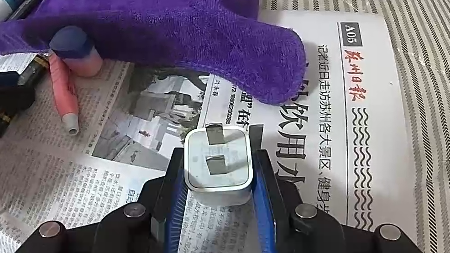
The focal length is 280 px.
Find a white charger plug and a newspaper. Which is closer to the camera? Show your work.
White charger plug: at (218, 157), depth ≈ 10.3 cm
Newspaper: at (337, 140), depth ≈ 13.2 cm
Compare the depths: 10.3 < 13.2
Closer: white charger plug
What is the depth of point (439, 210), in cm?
9.9
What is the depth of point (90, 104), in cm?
17.5
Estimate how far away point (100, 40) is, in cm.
17.8
